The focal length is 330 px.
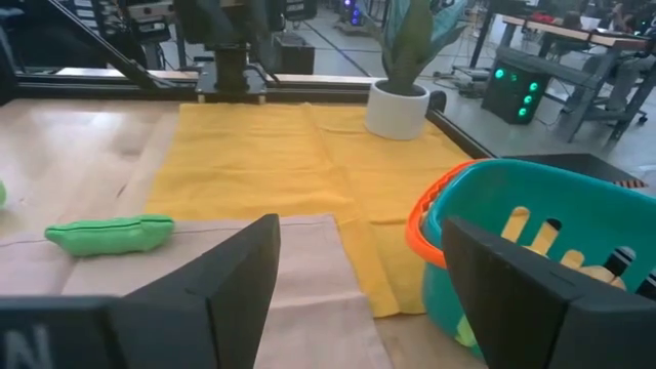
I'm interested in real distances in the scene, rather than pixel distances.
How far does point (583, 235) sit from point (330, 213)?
233mm

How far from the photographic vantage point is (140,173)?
395 mm

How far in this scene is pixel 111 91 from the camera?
57.2cm

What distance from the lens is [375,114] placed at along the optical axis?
54.3cm

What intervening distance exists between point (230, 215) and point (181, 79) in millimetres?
419

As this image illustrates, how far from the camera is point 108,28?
63.53 inches

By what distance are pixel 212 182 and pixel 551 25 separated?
360.5cm

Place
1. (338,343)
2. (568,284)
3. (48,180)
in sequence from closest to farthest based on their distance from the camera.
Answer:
(568,284)
(338,343)
(48,180)

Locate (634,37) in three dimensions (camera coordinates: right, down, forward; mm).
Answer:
(2418, -1138, 2591)

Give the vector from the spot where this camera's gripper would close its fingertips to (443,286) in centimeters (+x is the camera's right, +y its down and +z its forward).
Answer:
(7.0, 5.3, 12.0)

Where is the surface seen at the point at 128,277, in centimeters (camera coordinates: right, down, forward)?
(-15.9, 7.6, 26.6)

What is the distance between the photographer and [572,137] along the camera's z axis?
2910 mm

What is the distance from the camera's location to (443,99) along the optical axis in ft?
2.221

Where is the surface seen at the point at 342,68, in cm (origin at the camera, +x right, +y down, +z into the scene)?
(18.3, -126.6, 367.9)

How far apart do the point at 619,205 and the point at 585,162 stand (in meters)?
2.885

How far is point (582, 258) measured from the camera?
29.7 centimetres

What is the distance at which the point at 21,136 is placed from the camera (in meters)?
0.442

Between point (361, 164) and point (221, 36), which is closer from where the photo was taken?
point (221, 36)

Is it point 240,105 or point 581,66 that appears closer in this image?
point 240,105

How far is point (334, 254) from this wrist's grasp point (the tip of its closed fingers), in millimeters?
207

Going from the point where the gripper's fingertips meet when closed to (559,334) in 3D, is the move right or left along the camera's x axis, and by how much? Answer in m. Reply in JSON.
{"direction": "right", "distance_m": 0.031}

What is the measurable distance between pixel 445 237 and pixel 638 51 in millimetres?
3629

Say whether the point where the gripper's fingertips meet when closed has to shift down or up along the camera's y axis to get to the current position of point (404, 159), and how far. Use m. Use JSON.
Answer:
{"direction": "up", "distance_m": 0.053}

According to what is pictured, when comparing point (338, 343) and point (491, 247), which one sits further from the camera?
point (338, 343)

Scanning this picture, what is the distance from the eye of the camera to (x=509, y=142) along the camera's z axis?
8.977 ft

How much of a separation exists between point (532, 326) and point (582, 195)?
0.915 ft

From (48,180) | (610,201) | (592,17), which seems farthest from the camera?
(592,17)
